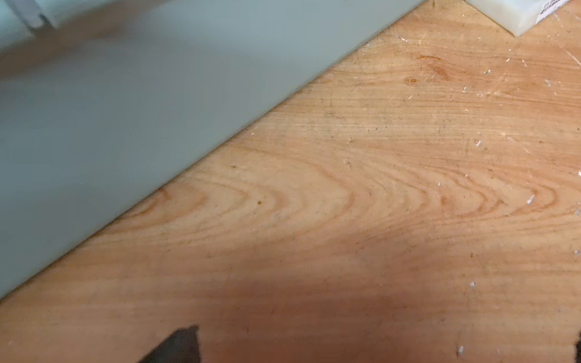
Query: which of the surface at (159, 50) and the surface at (282, 129) does the camera see from farther away
Result: The surface at (282, 129)
Query: Judge whether the surface at (437, 236) lies more than 30 cm away from the camera. Answer yes or no.
Result: No
Query: Please verify whether the lens is less than 33 cm from the surface at (272, 301). Answer yes or no.
Result: Yes
Query: How distant is the surface at (161, 243) from the surface at (320, 258)?
Result: 6.7 cm
Query: Compute the depth of the surface at (161, 243) in camera coordinates.
Result: 18.1 cm
Query: Camera distance of the surface at (320, 258)?
Result: 16.7 cm
Query: Distance of the surface at (158, 254) from camera < 40 cm? Answer yes or no.
Result: Yes
Query: What's the spatial distance between the surface at (158, 254) and the surface at (159, 50)?
Result: 8.6 cm
